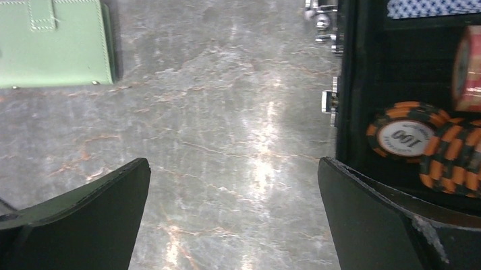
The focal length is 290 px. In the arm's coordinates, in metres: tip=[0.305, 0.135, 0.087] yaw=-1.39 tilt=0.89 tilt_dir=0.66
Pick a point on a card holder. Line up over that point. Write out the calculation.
Card holder: pixel (45, 34)
Where the gripper would land: (285, 141)
Error right in the picture ≈ -0.211 m
Error up in the picture ≈ 0.090 m
Picture right, in the arm's axes = (cos(yaw), sin(yaw)) = (cos(-1.39), sin(-1.39)) = (0.180, -0.984)
Picture up, in the arm's axes = (-sin(yaw), cos(yaw)) = (0.984, 0.180)
Move = error right × picture right + error up × picture up = -0.211 × (0.180, -0.984) + 0.090 × (0.984, 0.180) = (0.051, 0.224) m
New position = tip + move = (0.305, 0.135) + (0.051, 0.224) = (0.356, 0.359) m
Distance to move = √(0.051² + 0.224²) = 0.230 m
Already lined up (within 0.02 m)? 0.230 ≥ 0.02, so no
